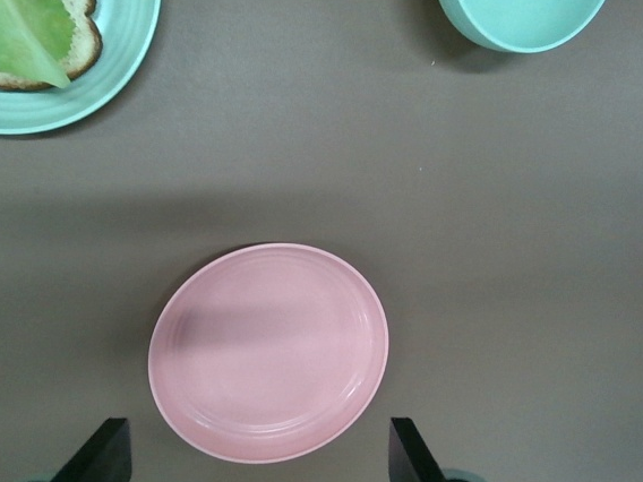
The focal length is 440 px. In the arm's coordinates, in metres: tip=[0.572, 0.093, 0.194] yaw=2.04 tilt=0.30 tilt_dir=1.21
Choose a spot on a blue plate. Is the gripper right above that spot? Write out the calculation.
Blue plate: pixel (125, 16)
Spot straight below the gripper: (224, 270)
Gap right in the picture ~ -0.051 m
Gap up in the picture ~ 0.177 m
Picture right, in the arm's axes = (cos(yaw), sin(yaw)) = (cos(2.04), sin(2.04)) = (-0.452, 0.892)
Picture up, in the arm's axes = (-sin(yaw), cos(yaw)) = (-0.892, -0.452)
Move = gap right * picture right + gap up * picture up = -0.051 * (-0.452, 0.892) + 0.177 * (-0.892, -0.452) = (-0.135, -0.125) m
Goal = tip + move = (0.572, 0.093) + (-0.135, -0.125) = (0.437, -0.032) m
Distance to move = sqrt((-0.135)**2 + (-0.125)**2) = 0.184 m
Lined up (within 0.02 m)? 0.184 >= 0.02, so no
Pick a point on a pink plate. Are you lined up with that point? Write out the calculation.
Pink plate: pixel (268, 347)
Spot straight below the gripper: (224, 270)
Gap right in the picture ~ 0.034 m
Gap up in the picture ~ -0.075 m
Picture right, in the arm's axes = (cos(yaw), sin(yaw)) = (cos(2.04), sin(2.04)) = (-0.452, 0.892)
Picture up, in the arm's axes = (-sin(yaw), cos(yaw)) = (-0.892, -0.452)
Move = gap right * picture right + gap up * picture up = 0.034 * (-0.452, 0.892) + (-0.075) * (-0.892, -0.452) = (0.052, 0.064) m
Goal = tip + move = (0.572, 0.093) + (0.052, 0.064) = (0.624, 0.157) m
Distance to move = sqrt(0.052**2 + 0.064**2) = 0.082 m
Lined up (within 0.02 m)? 0.082 >= 0.02, so no
